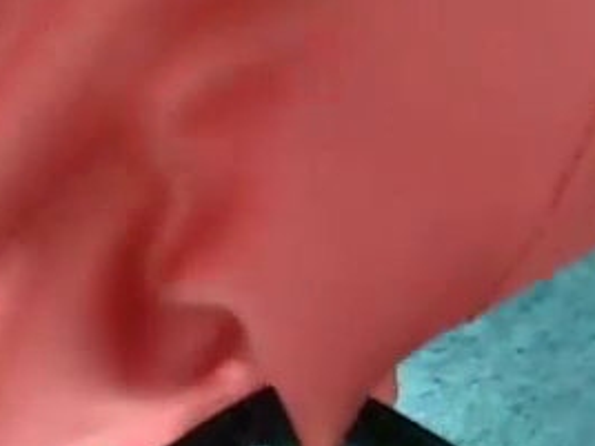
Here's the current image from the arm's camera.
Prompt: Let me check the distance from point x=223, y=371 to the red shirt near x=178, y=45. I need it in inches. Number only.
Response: 1.9

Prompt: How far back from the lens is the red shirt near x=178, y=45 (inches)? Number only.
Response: 4.8

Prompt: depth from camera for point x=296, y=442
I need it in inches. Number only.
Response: 4.9

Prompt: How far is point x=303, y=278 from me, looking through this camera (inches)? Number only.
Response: 5.3

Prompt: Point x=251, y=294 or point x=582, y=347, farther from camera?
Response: point x=582, y=347

